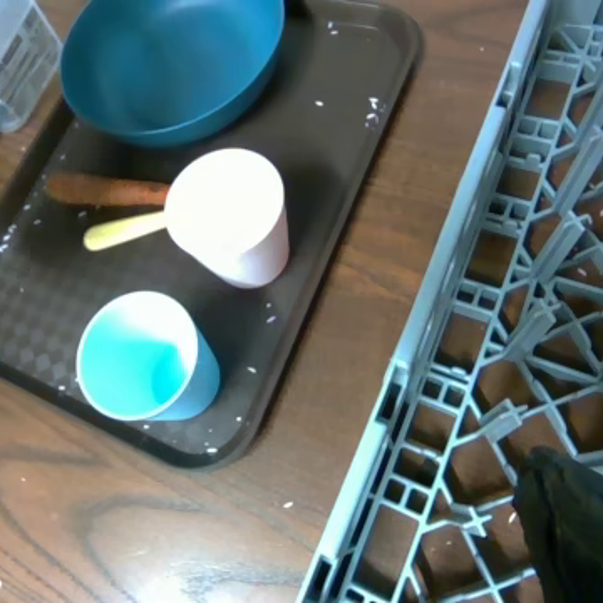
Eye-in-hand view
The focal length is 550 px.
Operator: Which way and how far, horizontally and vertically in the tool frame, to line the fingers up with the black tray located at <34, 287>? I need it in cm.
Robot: Left by 17.6 cm, down by 11.0 cm
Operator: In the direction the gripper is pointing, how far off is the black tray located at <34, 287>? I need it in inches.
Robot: 13.7 in
